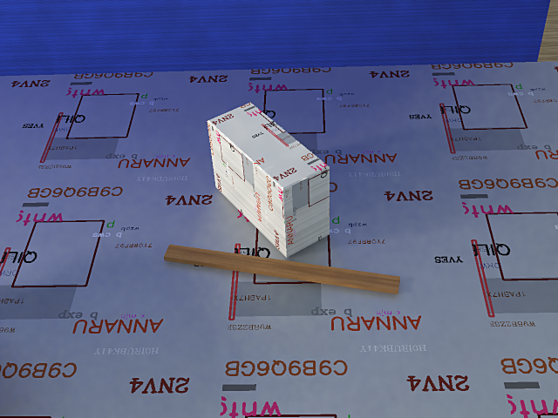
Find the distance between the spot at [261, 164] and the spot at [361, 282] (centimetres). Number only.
9.9

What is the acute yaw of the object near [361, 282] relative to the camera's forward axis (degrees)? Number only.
74

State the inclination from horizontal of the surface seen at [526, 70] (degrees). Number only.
0

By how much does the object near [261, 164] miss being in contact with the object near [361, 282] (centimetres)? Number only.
0.5

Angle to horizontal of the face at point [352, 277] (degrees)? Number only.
0

